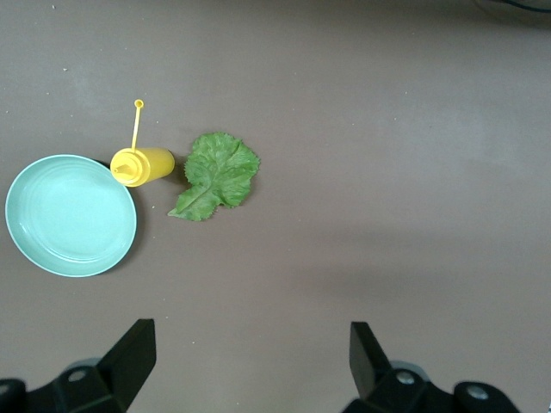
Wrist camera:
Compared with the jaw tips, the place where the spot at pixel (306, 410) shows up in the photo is lower.
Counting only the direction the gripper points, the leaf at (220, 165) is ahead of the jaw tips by 38.6cm.
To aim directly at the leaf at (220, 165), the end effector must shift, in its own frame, up.
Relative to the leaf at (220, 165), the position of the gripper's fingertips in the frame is lower.
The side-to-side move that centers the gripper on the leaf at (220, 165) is 7.7cm to the left.
